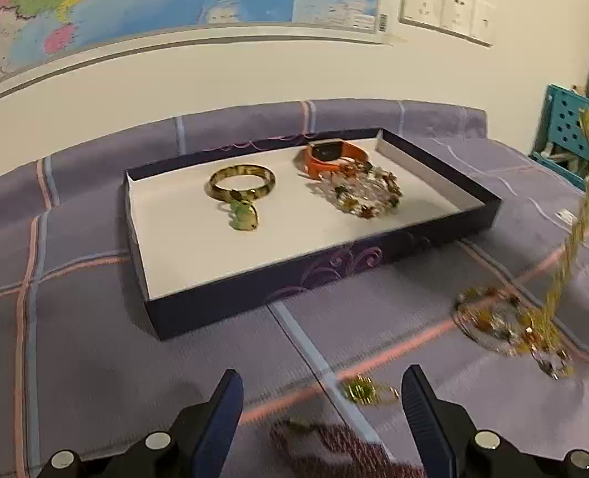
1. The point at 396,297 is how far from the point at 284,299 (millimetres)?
Approx. 72mm
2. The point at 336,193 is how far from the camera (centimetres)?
Approx. 29.8cm
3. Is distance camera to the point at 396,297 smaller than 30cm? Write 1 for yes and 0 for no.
1
